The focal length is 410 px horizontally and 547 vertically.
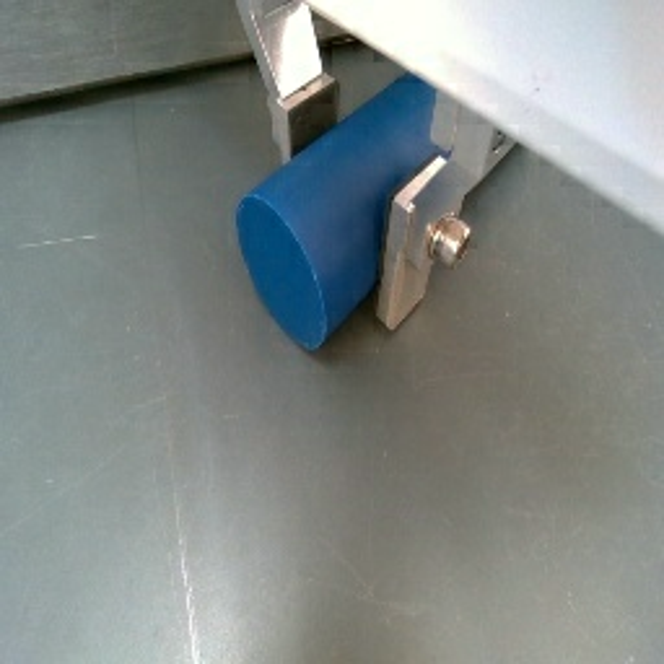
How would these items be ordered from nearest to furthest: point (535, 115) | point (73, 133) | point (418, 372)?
point (535, 115) → point (418, 372) → point (73, 133)

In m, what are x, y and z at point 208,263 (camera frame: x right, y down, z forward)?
(-0.043, -0.020, 0.151)

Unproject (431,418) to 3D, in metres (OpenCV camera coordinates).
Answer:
(0.033, 0.019, 0.125)

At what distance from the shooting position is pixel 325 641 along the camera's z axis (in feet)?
0.322

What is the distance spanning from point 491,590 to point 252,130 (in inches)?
6.48

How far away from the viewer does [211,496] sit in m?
0.113

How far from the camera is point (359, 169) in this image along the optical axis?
0.123 metres

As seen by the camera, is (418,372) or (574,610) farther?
(418,372)

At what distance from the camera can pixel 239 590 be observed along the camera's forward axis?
0.337 ft

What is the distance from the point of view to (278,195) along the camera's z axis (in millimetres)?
112

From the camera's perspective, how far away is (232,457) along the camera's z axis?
0.387ft

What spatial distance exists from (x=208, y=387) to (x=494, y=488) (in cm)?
8.8

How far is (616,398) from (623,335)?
0.072ft

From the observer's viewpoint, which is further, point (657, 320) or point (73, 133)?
point (73, 133)

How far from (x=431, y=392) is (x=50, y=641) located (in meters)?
0.113

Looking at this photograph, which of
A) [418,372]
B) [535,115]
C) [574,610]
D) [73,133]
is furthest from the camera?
[73,133]

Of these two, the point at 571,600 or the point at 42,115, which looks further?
the point at 42,115

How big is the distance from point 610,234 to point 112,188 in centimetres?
20.5

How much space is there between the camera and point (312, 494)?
114 mm

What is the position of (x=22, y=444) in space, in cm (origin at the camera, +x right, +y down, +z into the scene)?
(-8.8, 2.4, 11.8)

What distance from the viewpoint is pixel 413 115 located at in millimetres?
138

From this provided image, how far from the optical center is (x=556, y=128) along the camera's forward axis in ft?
0.206

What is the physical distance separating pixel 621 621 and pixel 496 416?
0.157 feet
